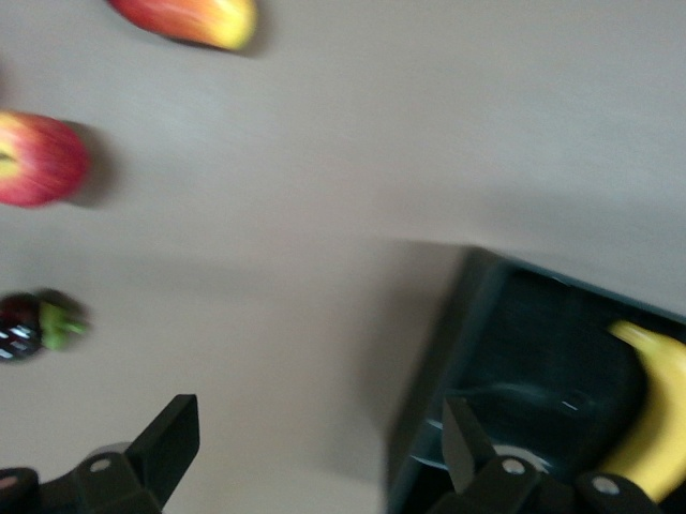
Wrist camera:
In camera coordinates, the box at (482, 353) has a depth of 38.4cm.
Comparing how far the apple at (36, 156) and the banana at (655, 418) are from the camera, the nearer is the apple.
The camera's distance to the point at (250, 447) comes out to 41.8cm.
